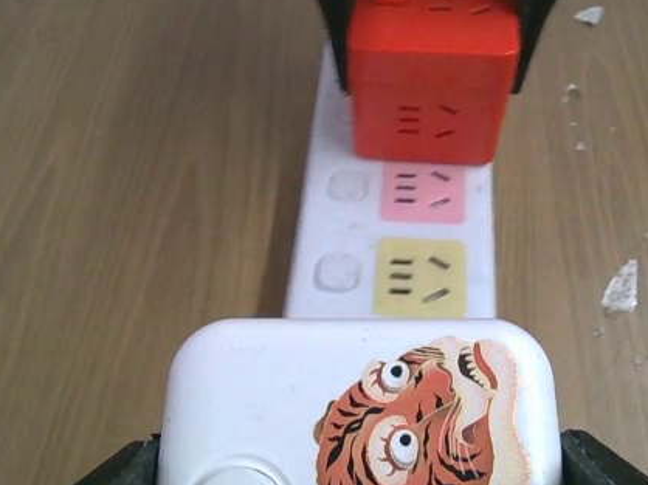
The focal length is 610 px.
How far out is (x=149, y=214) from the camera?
0.291 meters

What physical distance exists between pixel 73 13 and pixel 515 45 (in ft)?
0.920

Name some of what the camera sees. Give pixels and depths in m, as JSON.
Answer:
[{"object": "red plug", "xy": [431, 50], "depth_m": 0.207}, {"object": "white plug", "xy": [357, 484], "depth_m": 0.078}]

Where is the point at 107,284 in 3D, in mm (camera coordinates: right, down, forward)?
(-95, 19, 273)

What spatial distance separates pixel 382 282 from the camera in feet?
0.750

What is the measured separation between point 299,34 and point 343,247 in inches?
6.46

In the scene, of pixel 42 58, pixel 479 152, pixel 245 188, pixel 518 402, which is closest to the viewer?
pixel 518 402

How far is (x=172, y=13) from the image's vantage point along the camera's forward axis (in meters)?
0.365

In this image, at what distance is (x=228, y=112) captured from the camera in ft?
1.053

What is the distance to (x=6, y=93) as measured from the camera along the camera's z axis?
340 mm

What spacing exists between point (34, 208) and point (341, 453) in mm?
263

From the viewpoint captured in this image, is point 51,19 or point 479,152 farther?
point 51,19

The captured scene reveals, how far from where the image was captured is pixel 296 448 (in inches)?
3.19

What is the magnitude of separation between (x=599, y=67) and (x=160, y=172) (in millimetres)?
236

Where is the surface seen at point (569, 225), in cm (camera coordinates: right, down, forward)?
(11.2, -0.8, 27.1)

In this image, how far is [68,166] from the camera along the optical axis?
309 millimetres

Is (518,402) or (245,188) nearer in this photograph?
(518,402)

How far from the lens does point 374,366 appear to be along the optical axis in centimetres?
8.4
